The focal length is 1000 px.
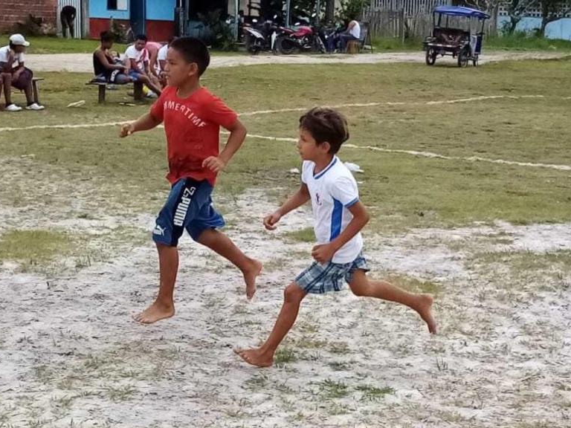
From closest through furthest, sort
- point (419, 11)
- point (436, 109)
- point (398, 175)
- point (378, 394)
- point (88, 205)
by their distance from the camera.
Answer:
point (378, 394), point (88, 205), point (398, 175), point (436, 109), point (419, 11)

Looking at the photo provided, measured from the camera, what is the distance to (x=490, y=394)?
415 cm

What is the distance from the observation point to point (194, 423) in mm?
3757

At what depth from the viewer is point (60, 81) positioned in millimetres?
17946

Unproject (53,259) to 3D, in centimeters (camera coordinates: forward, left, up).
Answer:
(610, 141, -28)

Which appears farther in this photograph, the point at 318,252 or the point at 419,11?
the point at 419,11

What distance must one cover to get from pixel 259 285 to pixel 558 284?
1.71m

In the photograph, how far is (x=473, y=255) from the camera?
6442mm

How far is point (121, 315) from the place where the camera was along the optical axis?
512cm

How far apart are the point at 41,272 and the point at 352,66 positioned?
20025 millimetres

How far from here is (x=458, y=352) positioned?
4641mm

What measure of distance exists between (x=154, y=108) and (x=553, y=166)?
617 centimetres

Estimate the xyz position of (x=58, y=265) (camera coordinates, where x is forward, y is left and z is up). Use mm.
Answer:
(5960, 1351, -307)

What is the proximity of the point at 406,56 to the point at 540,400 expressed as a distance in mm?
28535

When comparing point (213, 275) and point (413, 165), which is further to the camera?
point (413, 165)

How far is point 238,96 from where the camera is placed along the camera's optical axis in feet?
55.7

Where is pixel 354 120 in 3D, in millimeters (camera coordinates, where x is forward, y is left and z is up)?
(13994, -958, 1300)

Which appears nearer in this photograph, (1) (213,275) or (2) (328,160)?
(2) (328,160)

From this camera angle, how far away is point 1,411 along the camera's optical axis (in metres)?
3.80

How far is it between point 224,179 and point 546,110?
8.62 m

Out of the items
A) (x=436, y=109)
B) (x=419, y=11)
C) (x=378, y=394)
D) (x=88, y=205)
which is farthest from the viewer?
(x=419, y=11)

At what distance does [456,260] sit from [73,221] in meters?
2.75

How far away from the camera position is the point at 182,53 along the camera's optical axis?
5.00m
